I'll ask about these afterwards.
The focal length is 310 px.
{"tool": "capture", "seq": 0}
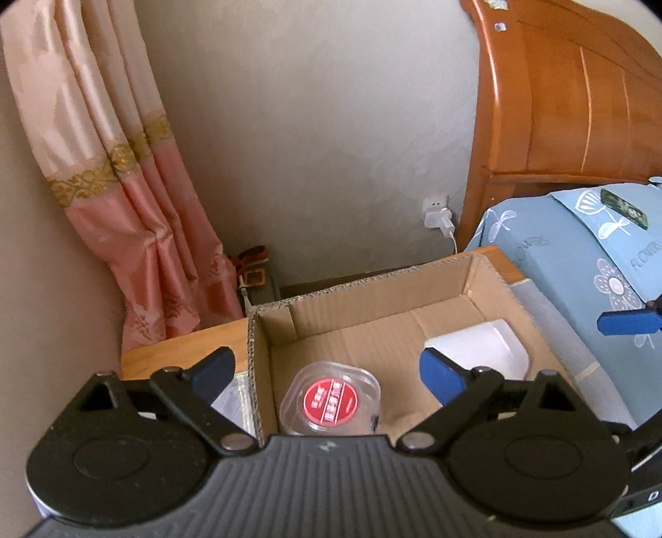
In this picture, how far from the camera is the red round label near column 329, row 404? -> Around 22.2 cm.
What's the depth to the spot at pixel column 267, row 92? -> Around 61.8 cm.
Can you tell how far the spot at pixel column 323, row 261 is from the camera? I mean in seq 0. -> Around 99.6 cm.
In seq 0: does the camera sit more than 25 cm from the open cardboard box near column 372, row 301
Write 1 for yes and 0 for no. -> 1
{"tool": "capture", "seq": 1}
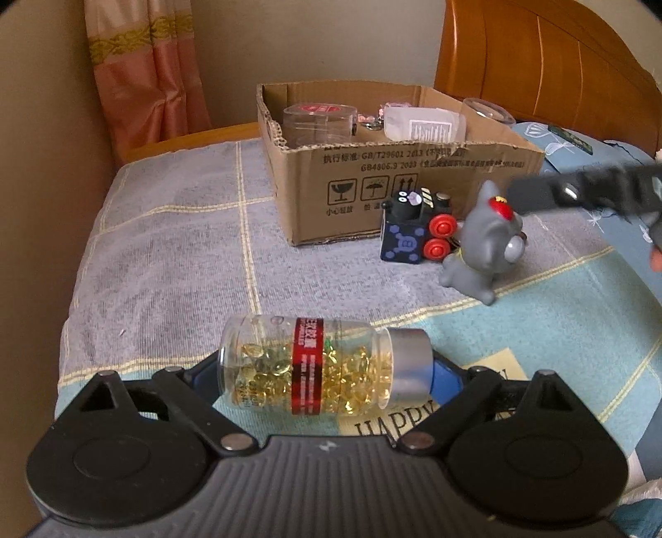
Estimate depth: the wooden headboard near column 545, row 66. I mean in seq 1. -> Around 64.8 cm.
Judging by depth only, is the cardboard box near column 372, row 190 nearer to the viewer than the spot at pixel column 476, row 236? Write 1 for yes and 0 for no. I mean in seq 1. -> 0
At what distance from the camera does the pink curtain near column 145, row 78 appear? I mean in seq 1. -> Around 43.6 cm.
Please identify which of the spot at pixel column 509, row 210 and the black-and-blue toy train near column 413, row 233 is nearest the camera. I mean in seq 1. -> The spot at pixel column 509, row 210.
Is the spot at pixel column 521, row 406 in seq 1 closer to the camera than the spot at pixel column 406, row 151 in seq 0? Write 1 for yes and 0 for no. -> 1
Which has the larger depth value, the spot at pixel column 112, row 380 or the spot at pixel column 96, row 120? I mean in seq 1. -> The spot at pixel column 96, row 120.
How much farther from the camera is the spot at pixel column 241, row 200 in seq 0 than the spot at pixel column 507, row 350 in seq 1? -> 63.3 cm.
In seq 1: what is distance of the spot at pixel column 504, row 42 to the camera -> Around 60.1 cm.
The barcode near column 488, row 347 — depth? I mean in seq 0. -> Around 24.0 cm.
